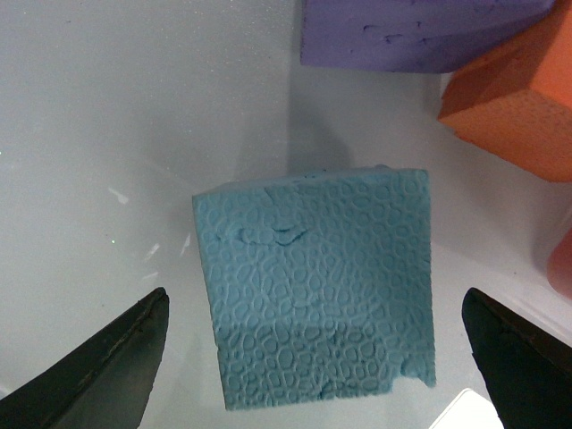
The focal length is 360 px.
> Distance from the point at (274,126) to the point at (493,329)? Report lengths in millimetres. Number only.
107
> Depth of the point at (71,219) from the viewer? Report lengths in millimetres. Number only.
153
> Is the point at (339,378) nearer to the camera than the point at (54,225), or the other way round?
point at (339,378)
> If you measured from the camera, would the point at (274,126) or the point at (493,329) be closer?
point at (493,329)
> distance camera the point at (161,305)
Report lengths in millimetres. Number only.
94
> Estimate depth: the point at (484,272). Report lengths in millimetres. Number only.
158
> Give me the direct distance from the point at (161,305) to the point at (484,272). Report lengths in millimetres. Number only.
138
